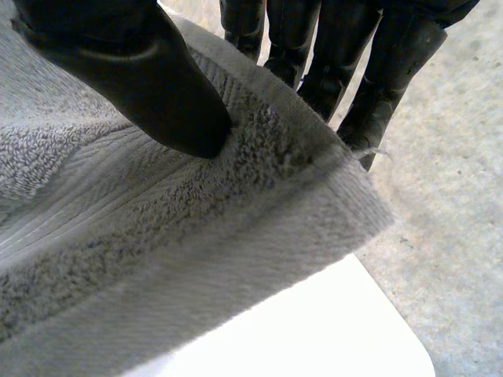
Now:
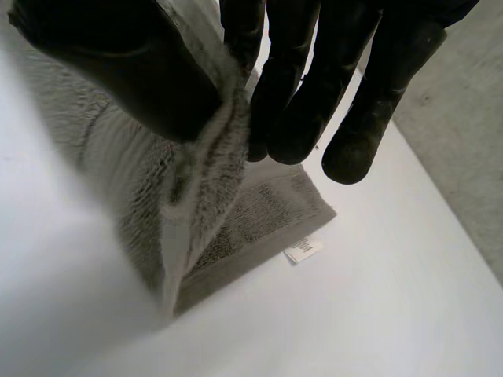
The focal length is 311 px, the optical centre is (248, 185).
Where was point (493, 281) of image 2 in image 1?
[409, 336]
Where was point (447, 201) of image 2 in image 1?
[362, 263]
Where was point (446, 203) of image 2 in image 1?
[361, 265]
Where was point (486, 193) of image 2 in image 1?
[392, 255]
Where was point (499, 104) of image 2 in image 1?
[387, 177]
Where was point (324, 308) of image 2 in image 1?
out of view
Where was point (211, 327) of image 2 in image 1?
out of view
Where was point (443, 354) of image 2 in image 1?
out of view
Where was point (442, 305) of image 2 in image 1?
out of view
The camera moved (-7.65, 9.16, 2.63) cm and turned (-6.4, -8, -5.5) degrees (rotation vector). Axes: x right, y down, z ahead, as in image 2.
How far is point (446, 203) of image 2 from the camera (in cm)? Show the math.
In image 1: (361, 265)
Lens distortion: small
Without the rotation = (361, 265) rotated by (6.4, 8, 5.5) degrees = (402, 245)
Shift in x = 402 − 446 = -44 px
Pixels from centre = 402 − 248 = 154 px
Depth = (focal length × move right − pixels from centre × move ahead) / shift = (311 × (-7.65) − 154 × 2.63) / (-44) = (-2379.15 − 405.02) / (-44) = -2784.17 / (-44) = 63.3 cm
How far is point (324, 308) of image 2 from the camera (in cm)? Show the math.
In image 1: out of view, so can't triangulate
Depth by eye ≈ 30.6 cm
